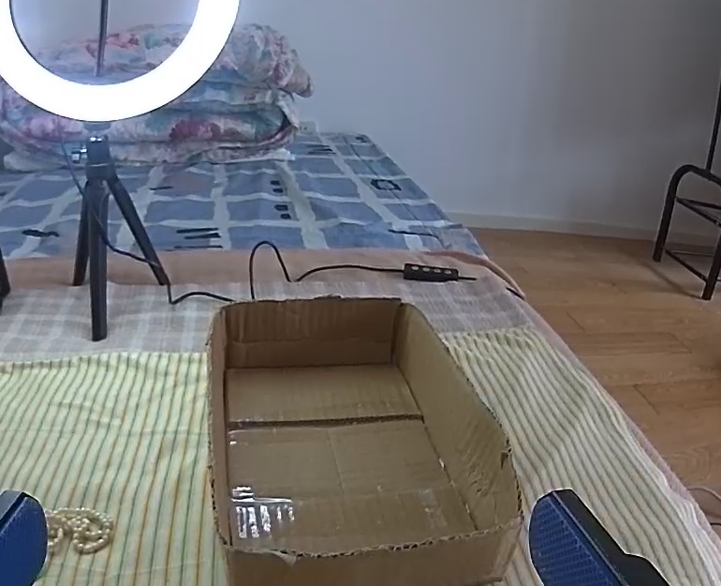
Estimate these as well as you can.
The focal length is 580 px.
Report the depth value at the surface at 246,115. I'd say 124.5 cm.
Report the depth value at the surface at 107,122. I'd say 50.4 cm.
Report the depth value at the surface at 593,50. I'd say 178.0 cm.
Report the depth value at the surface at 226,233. I'd say 84.3 cm.
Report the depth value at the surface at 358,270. I'd say 71.4 cm.
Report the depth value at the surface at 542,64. I'd say 178.2 cm.
